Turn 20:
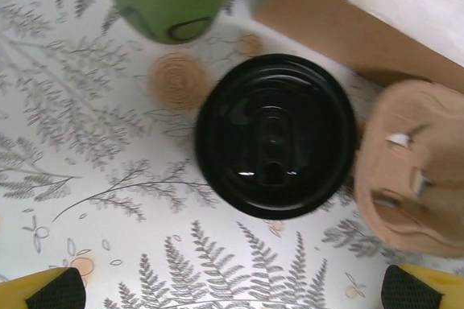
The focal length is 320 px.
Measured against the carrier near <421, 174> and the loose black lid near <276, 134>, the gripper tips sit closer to the loose black lid.
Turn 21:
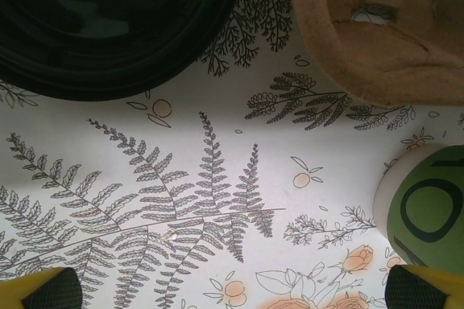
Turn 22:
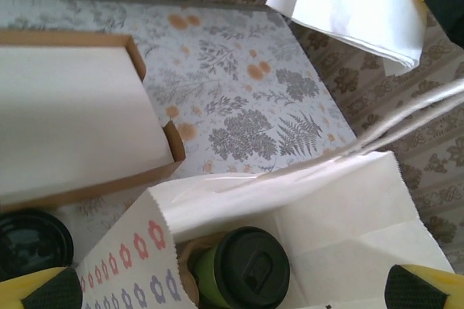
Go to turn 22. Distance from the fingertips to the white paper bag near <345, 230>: 21.8 cm.
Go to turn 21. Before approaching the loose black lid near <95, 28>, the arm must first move 4.4 cm to the left and 6.8 cm up.
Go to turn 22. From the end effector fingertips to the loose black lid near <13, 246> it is 30.2 cm.
